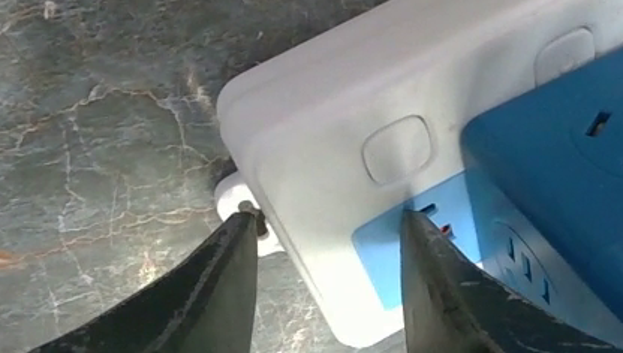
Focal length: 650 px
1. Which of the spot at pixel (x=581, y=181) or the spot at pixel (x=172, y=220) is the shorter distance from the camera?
The spot at pixel (x=581, y=181) is closest.
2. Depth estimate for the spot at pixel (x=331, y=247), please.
Close to 146 mm.
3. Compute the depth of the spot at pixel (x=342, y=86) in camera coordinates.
It's about 128 mm away.
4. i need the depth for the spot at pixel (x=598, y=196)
Depth: 113 mm.
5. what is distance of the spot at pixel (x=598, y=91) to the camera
I'd estimate 131 mm.
